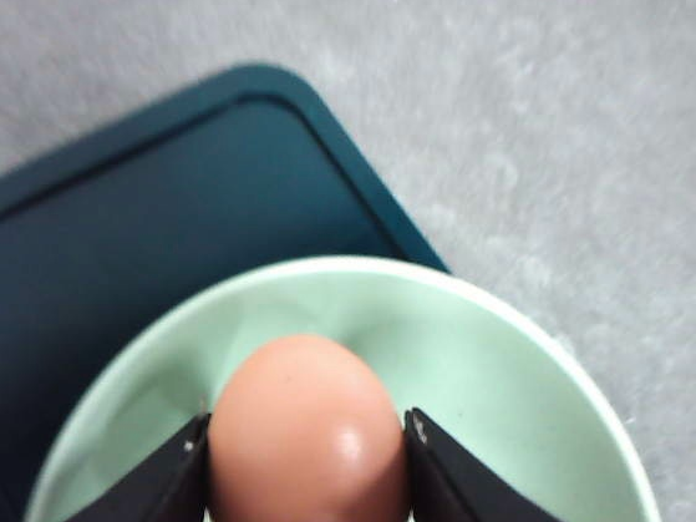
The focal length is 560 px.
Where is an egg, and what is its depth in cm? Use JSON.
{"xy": [310, 502], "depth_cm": 9.8}
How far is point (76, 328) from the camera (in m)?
0.181
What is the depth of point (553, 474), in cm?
14.6
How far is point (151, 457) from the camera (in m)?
0.103
